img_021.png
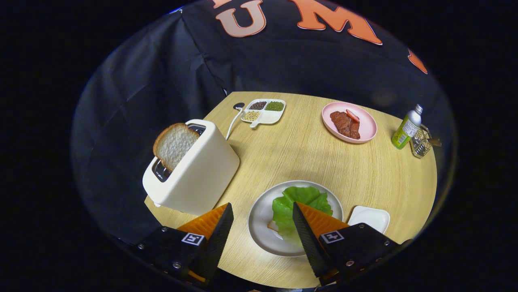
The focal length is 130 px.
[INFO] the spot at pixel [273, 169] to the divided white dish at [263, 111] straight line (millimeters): 269
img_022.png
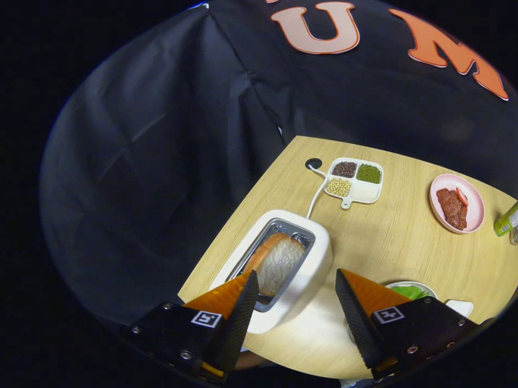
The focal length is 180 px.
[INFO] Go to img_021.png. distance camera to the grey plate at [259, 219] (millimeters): 252
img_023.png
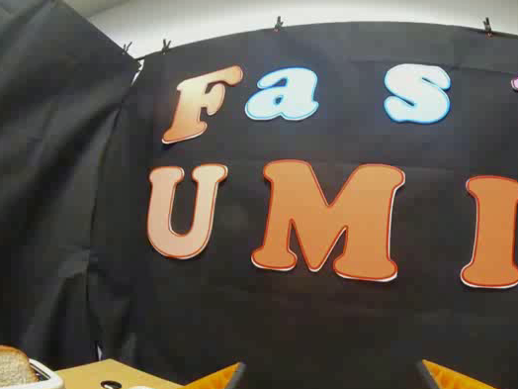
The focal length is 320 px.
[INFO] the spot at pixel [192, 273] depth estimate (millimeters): 910
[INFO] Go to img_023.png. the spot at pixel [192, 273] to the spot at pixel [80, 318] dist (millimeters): 535
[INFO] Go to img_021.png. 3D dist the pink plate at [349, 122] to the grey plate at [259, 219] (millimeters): 393
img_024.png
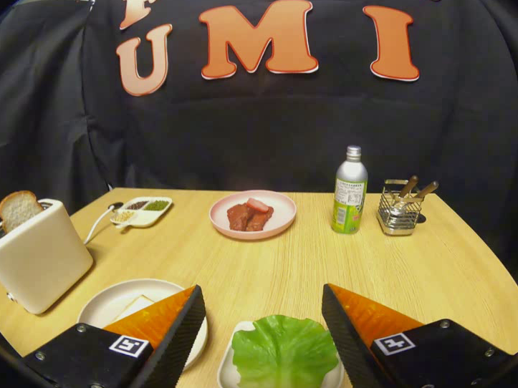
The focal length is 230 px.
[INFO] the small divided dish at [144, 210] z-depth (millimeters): 594
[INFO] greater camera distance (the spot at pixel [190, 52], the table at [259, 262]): spot at pixel [190, 52]
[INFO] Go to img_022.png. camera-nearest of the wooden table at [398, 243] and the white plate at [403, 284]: white plate
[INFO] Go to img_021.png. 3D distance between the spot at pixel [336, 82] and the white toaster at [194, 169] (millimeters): 662
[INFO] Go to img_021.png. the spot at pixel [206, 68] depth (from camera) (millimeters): 690
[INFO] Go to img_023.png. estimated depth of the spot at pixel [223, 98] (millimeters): 1121
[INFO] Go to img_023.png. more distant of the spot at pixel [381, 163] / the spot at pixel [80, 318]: spot at pixel [80, 318]
